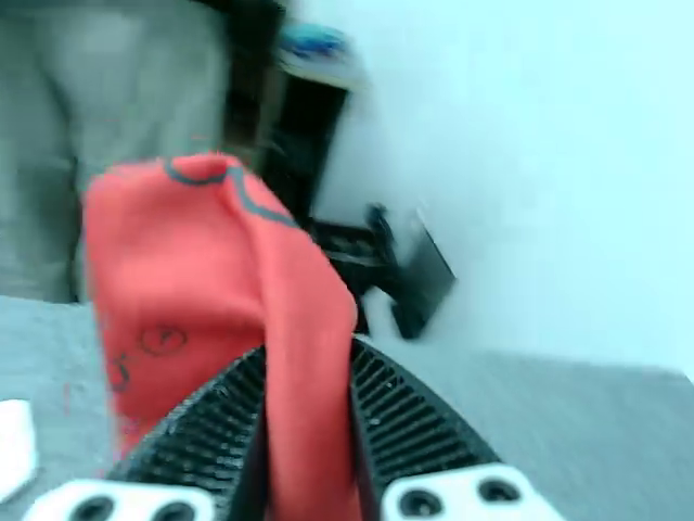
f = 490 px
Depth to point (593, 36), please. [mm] 847 mm
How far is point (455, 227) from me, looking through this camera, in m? 1.203 m
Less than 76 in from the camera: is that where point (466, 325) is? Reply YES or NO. YES
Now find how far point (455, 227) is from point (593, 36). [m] 0.492 m
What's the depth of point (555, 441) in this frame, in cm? 55.0 cm
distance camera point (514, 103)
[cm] 102.4 cm
